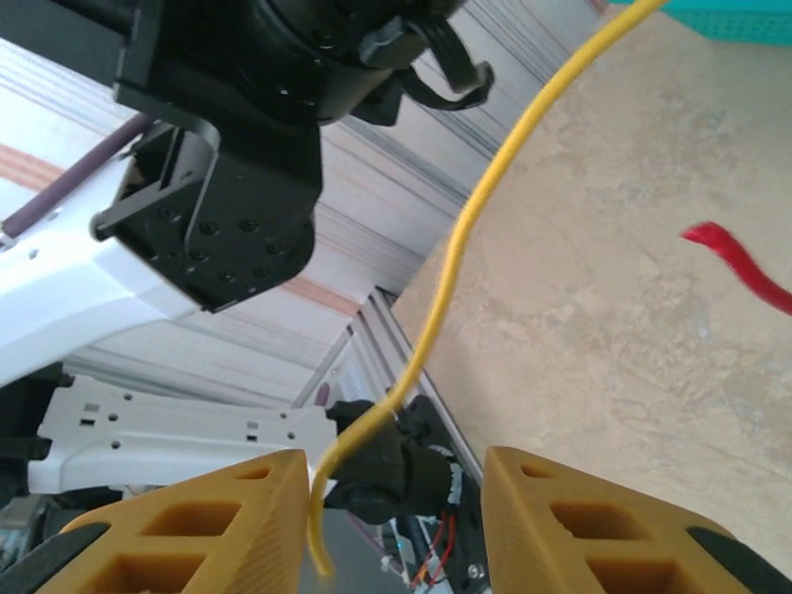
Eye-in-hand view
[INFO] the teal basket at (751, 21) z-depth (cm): 34.5
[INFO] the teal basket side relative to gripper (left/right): right
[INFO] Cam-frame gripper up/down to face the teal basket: up
